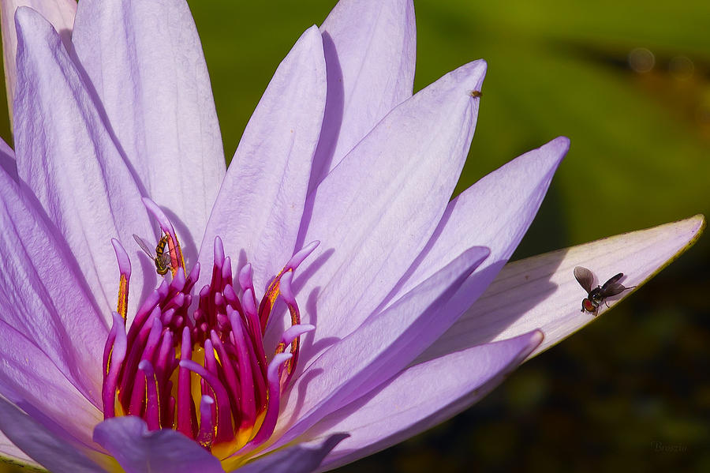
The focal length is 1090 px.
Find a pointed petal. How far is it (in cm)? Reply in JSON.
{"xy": [74, 159], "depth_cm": 14.4}
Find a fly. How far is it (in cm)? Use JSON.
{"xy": [599, 290], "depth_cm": 14.5}
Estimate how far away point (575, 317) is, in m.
0.146
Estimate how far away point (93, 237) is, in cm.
14.7
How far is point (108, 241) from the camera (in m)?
0.147
